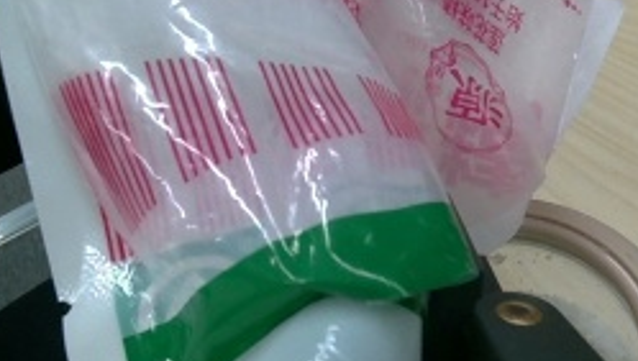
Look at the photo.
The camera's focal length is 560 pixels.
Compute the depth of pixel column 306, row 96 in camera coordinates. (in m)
0.077

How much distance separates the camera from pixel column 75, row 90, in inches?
3.1

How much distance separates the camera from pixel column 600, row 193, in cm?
25.0

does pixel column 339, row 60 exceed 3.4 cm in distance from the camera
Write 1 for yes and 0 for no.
1

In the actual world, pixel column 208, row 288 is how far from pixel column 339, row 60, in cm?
3.6

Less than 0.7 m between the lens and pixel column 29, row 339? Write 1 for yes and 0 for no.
1

